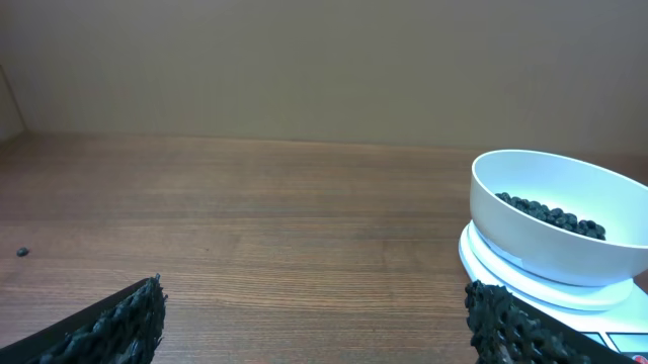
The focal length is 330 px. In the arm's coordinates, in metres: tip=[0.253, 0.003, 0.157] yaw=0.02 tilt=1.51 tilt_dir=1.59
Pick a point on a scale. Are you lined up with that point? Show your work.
Scale: at (603, 311)
Where the gripper would land if it went straight down: below the picture
Gap right in the picture ≈ 0.242 m
Gap up in the picture ≈ 0.120 m
Picture right, in the arm's axes = (cos(yaw), sin(yaw)) = (cos(0.02), sin(0.02)) = (1.000, 0.020)
Picture up, in the arm's axes = (-sin(yaw), cos(yaw)) = (-0.020, 1.000)
Move = gap right × picture right + gap up × picture up = 0.242 × (1.000, 0.020) + 0.120 × (-0.020, 1.000) = (0.240, 0.125) m
Target = tip + move = (0.253, 0.003) + (0.240, 0.125) = (0.493, 0.128) m
Distance to move = √(0.240² + 0.125²) = 0.271 m
Lined up (within 0.02 m)? 0.271 ≥ 0.02, so no
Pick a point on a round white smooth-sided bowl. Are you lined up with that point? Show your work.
Round white smooth-sided bowl: at (548, 178)
Where the gripper would land if it went straight down: below the picture
Gap right in the picture ≈ 0.257 m
Gap up in the picture ≈ 0.259 m
Picture right, in the arm's axes = (cos(yaw), sin(yaw)) = (cos(0.02), sin(0.02)) = (1.000, 0.020)
Picture up, in the arm's axes = (-sin(yaw), cos(yaw)) = (-0.020, 1.000)
Move = gap right × picture right + gap up × picture up = 0.257 × (1.000, 0.020) + 0.259 × (-0.020, 1.000) = (0.252, 0.264) m
Target = tip + move = (0.253, 0.003) + (0.252, 0.264) = (0.505, 0.267) m
Distance to move = √(0.252² + 0.264²) = 0.365 m
Lined up (within 0.02 m)? 0.365 ≥ 0.02, so no
